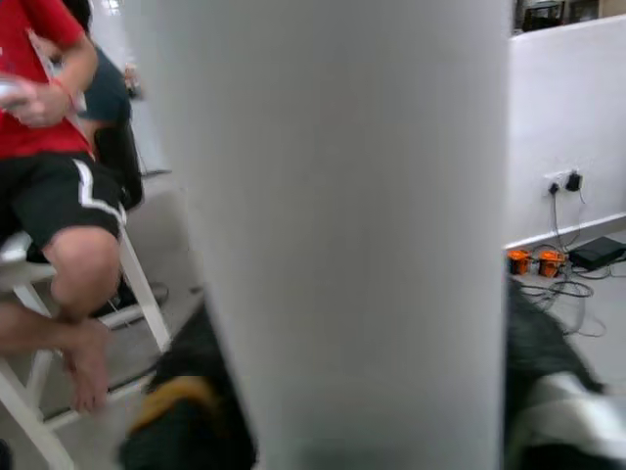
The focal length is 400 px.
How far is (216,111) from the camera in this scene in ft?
0.273

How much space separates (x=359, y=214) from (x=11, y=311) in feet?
3.255

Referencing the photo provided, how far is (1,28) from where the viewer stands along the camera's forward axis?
32.95 inches

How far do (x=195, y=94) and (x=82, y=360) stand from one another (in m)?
1.039

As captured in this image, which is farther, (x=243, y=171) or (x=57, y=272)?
(x=57, y=272)

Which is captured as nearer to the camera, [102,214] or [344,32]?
[344,32]

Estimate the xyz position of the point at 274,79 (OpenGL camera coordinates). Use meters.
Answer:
(-0.008, 0.031, -0.080)

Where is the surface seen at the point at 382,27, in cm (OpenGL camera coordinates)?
(1.3, 3.9, -7.6)

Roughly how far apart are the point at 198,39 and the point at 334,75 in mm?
29

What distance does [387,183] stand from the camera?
8.4 cm

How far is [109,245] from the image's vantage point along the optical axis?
2.621ft

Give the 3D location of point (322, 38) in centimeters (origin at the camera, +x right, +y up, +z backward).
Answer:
(0.1, 3.8, -7.7)

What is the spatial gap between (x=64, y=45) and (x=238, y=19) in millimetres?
1066

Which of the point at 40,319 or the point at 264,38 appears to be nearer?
the point at 264,38

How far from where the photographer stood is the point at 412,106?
0.260 ft

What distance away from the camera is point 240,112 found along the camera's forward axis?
8.3 cm

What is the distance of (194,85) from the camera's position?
3.25 inches

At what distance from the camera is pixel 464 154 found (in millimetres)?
84

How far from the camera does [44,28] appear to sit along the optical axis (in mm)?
883

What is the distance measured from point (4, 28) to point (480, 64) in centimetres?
110.0

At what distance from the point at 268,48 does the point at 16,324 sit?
994 mm
